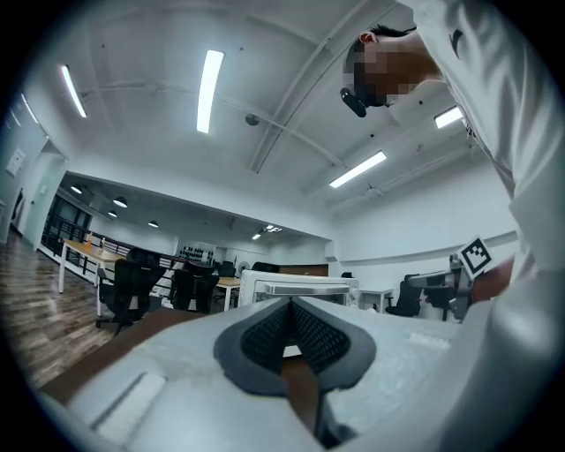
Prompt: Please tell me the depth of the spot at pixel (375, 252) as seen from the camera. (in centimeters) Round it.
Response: 282

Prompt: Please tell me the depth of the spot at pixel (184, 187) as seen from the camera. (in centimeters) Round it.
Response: 230

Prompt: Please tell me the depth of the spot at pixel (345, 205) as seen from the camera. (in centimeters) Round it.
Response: 392

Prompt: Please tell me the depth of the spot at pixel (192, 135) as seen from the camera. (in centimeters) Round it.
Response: 219

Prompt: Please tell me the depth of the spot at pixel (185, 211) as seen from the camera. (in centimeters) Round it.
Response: 385

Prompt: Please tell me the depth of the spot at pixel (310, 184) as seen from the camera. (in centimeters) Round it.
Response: 349

